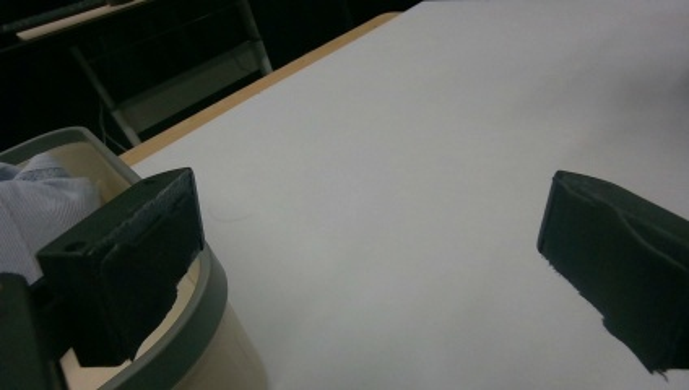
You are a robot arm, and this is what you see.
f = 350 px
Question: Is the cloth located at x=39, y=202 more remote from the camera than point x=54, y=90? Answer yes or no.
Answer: no

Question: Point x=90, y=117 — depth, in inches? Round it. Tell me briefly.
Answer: In this image, the depth of point x=90, y=117 is roughly 57 inches.

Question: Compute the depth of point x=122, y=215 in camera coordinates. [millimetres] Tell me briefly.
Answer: In camera coordinates, point x=122, y=215 has a depth of 67 millimetres.

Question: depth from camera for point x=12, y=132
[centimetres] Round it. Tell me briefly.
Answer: Point x=12, y=132 is at a depth of 130 centimetres.

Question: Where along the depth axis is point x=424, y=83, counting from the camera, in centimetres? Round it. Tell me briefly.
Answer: The camera is separated from point x=424, y=83 by 40 centimetres.

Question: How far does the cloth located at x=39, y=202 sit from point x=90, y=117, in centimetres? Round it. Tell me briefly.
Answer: A string stretched from point x=90, y=117 to the cloth located at x=39, y=202 would measure 152 centimetres.

